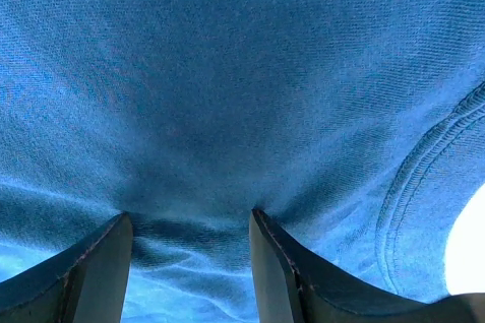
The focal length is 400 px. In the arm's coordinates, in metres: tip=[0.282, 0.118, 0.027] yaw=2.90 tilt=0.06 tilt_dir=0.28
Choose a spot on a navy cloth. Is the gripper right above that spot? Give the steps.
Navy cloth: pixel (322, 74)
Going straight down, the gripper lands at: (191, 209)
Offset right in the image ~ 0.036 m
Offset up in the image ~ 0.061 m
Image right, in the arm's axes = (cos(yaw), sin(yaw)) = (cos(2.90), sin(2.90)) = (-0.971, 0.239)
Image up, in the arm's axes = (-sin(yaw), cos(yaw)) = (-0.239, -0.971)
Move = offset right * image right + offset up * image up = 0.036 * (-0.971, 0.239) + 0.061 * (-0.239, -0.971) = (-0.050, -0.051) m
Goal = tip + move = (0.282, 0.118) + (-0.050, -0.051) = (0.232, 0.067) m
Length of the move = sqrt((-0.050)**2 + (-0.051)**2) = 0.071 m
Lined up (within 0.02 m)? 0.071 >= 0.02, so no
